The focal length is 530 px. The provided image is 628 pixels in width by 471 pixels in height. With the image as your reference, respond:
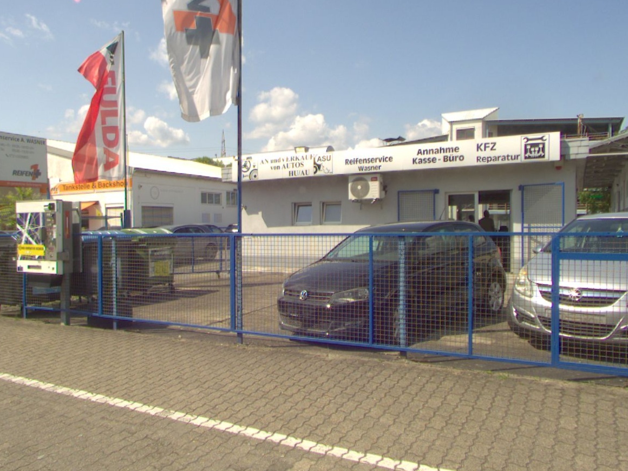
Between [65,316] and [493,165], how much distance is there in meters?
10.3

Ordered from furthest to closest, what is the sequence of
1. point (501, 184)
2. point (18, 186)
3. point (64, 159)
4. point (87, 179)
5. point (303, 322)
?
1. point (64, 159)
2. point (501, 184)
3. point (87, 179)
4. point (18, 186)
5. point (303, 322)

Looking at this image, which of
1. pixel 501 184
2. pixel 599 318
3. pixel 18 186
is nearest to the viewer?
pixel 599 318

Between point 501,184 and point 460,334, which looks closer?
point 460,334

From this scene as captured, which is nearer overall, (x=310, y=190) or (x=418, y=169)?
(x=418, y=169)

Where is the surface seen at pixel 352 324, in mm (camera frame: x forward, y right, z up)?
(6243, 433, -986)

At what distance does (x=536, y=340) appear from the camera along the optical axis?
6.59m

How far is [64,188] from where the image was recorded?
3160 centimetres

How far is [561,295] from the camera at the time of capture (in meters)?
4.79

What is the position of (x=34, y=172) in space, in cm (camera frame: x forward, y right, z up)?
(1025, -567, 123)

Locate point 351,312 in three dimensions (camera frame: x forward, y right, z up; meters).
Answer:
(5.98, 0.40, -0.83)

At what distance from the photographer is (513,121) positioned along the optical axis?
245ft

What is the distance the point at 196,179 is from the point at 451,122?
51.8m

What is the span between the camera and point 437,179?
575 inches

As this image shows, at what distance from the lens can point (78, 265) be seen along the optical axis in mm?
7564

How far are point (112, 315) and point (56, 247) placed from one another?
1.23 meters

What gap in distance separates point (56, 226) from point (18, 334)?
1493mm

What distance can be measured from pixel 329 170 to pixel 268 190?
256 centimetres

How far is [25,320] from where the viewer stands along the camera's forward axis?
7.81 m

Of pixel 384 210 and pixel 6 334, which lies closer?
pixel 6 334

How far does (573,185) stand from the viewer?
43.6ft

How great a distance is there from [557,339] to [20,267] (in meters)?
7.07

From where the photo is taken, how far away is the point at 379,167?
14592 mm
